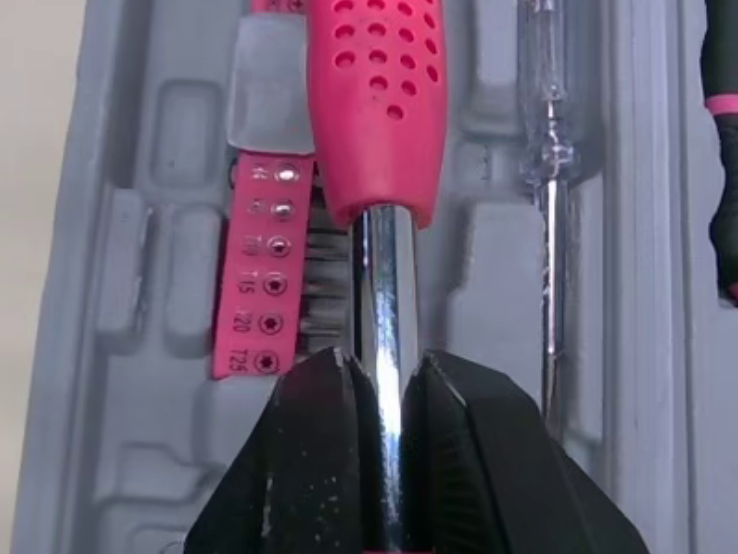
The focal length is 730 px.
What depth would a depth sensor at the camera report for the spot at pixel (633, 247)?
about 152 millimeters
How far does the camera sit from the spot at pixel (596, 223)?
about 155 millimeters
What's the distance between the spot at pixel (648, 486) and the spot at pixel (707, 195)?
about 63 millimeters
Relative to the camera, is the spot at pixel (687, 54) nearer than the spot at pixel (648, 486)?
no
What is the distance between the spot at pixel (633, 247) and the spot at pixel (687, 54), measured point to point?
about 48 millimeters
